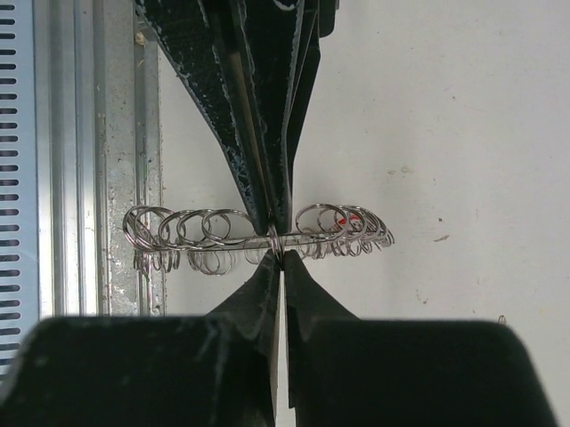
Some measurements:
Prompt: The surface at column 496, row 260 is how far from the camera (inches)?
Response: 12 in

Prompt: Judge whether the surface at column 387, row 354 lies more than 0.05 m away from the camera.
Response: no

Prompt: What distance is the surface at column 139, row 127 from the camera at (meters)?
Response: 0.27 m

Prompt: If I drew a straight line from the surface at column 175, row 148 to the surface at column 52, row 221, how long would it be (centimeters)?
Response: 11 cm

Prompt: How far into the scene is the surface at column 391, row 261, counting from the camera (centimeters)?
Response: 29 cm

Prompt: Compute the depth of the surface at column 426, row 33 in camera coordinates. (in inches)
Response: 12 in

